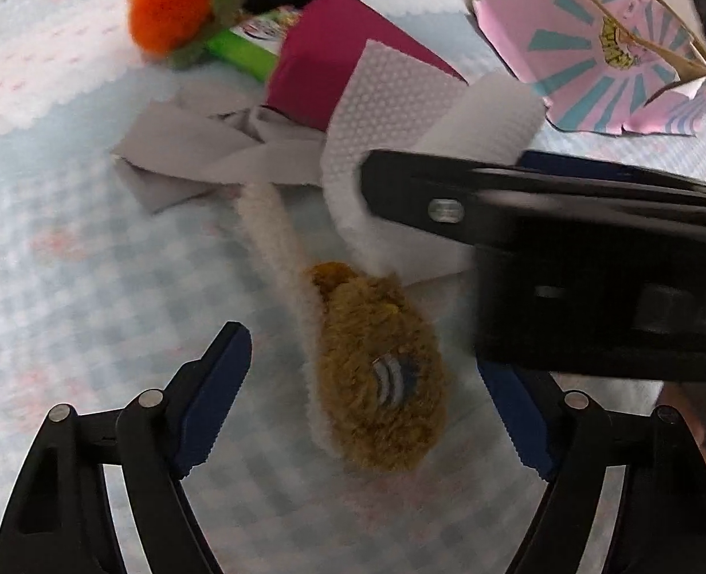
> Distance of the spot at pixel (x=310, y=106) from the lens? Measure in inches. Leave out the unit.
5.6
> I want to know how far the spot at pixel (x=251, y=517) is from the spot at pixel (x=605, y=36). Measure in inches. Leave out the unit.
12.3
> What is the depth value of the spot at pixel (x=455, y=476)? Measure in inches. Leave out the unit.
4.8
